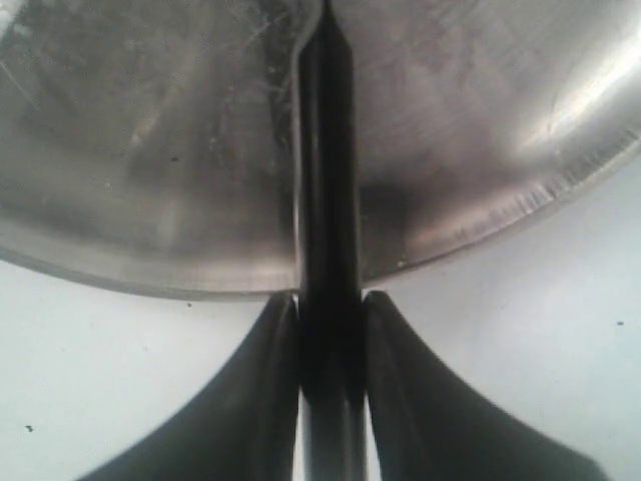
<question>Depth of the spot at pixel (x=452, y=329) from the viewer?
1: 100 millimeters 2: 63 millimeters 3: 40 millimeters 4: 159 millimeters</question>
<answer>4</answer>
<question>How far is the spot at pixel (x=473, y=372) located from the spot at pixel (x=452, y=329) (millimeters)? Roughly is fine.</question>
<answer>20 millimeters</answer>
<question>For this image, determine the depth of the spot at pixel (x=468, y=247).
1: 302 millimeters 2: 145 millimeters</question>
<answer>2</answer>
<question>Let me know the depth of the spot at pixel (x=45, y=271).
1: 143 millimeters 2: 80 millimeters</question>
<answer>1</answer>
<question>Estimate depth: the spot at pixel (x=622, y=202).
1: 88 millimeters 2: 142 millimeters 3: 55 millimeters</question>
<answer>2</answer>
